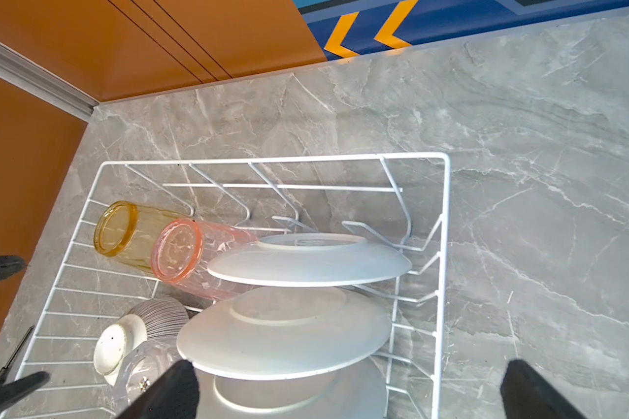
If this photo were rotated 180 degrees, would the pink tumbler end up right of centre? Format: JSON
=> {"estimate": "yes"}
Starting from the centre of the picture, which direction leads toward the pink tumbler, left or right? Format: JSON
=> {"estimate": "left"}
